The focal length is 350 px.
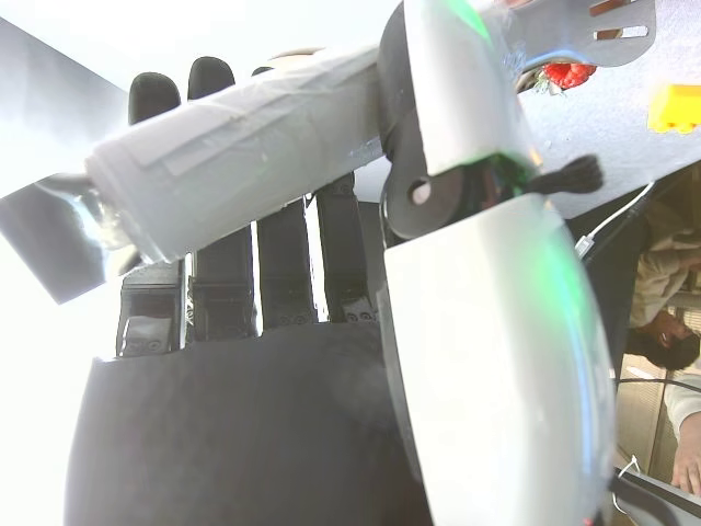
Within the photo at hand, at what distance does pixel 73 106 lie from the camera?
33.7 cm

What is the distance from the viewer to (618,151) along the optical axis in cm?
34.3

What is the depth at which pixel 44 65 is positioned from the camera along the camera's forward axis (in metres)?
0.304

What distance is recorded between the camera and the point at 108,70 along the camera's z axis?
0.327 m

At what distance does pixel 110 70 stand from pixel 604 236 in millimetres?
580

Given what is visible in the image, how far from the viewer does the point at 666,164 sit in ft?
1.159

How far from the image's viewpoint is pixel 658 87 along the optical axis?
0.758 ft

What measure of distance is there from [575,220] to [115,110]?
747mm

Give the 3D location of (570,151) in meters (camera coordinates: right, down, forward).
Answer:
(0.234, -0.140, 0.366)

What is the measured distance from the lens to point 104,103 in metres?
0.360

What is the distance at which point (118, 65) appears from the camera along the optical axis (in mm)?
314

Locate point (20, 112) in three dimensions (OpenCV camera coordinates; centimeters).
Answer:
(-30.6, -15.6, 30.0)

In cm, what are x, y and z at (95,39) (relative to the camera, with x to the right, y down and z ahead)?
(-21.3, -20.1, 27.3)

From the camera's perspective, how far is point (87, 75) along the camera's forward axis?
13.22 inches
